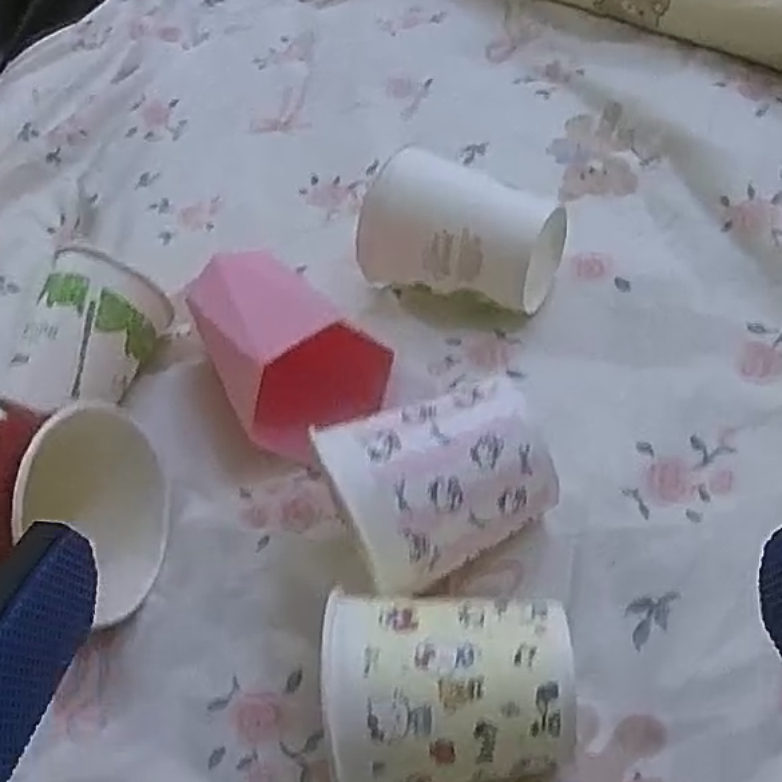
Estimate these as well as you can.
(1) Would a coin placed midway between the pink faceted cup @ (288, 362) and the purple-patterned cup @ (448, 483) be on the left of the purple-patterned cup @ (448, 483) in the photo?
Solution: yes
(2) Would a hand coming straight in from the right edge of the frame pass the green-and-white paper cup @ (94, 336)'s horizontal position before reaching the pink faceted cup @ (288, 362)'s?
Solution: no
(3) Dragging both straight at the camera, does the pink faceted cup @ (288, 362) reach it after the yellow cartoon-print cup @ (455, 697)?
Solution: yes
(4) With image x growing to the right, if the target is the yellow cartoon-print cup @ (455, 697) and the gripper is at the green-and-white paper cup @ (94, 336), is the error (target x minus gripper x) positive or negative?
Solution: positive
